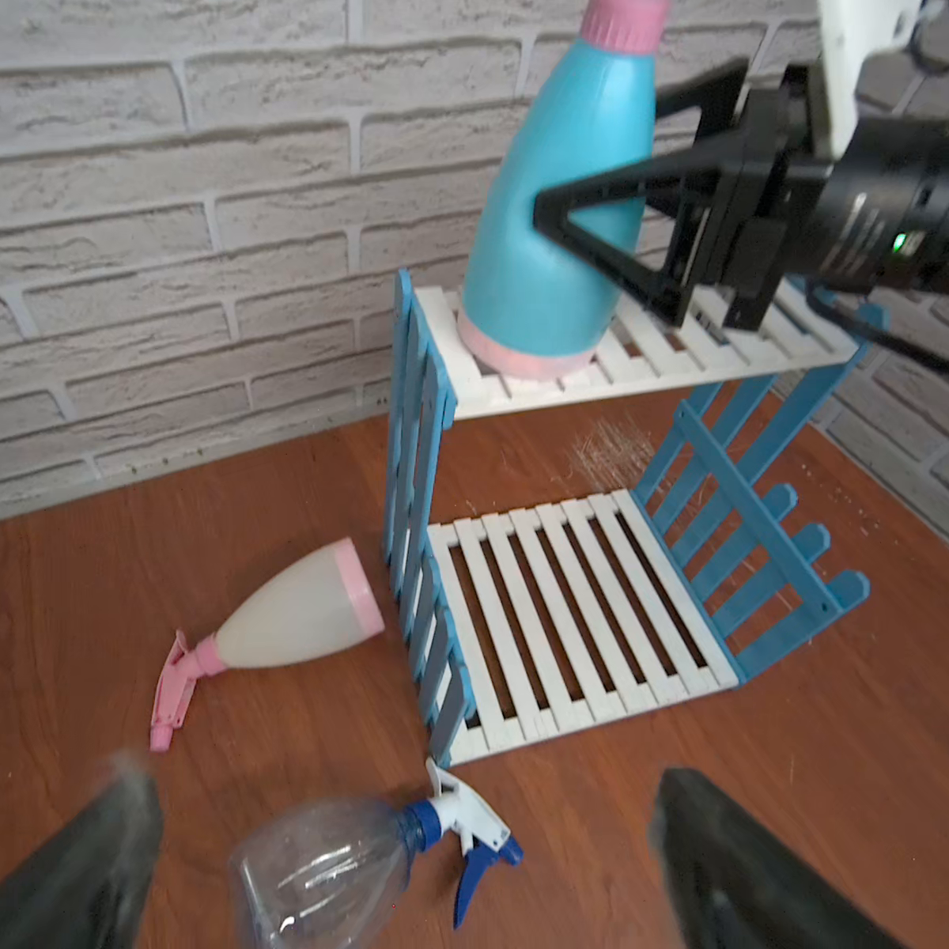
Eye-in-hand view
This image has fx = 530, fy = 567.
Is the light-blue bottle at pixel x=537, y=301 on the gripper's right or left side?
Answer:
right
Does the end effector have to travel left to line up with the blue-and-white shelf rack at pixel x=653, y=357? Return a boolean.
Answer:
false
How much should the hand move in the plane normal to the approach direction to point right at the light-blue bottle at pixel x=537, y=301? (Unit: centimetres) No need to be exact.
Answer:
right: 6cm and up: 5cm
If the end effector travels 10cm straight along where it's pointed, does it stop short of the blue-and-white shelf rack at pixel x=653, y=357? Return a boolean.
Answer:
true
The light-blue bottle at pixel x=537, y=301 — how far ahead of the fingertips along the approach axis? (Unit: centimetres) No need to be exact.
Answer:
about 21cm
